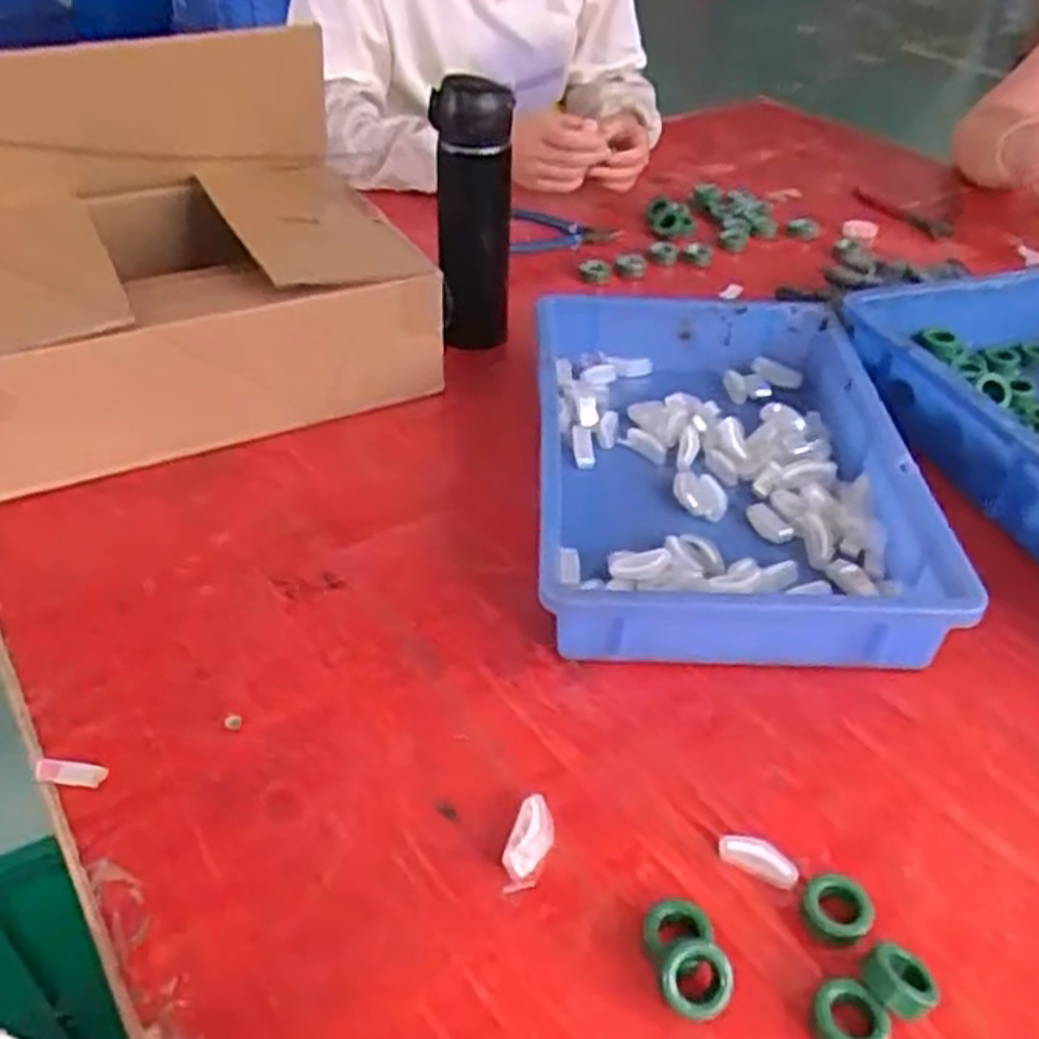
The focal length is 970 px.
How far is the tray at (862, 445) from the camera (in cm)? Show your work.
Opposite edges: (538, 599), (989, 599)
True span ≈ 31.5 cm
Apparent span = 989 - 538 = 451 px
Distance from the camera = focal length · true span / apparent span = 970 · 31.5 / 451 = 67.7 cm
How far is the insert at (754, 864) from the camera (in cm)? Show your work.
Opposite edges: (718, 838), (799, 879)
True span ≈ 4.3 cm
Apparent span = √((799 - 718)² + (879 - 838)²) = 91 px
Distance from the camera = focal length · true span / apparent span = 970 · 4.3 / 91 = 45.8 cm
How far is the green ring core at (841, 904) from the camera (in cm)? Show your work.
Opposite edges: (800, 908), (874, 908)
True span ≈ 3.4 cm
Apparent span = 874 - 800 = 74 px
Distance from the camera = focal length · true span / apparent span = 970 · 3.4 / 74 = 44.6 cm
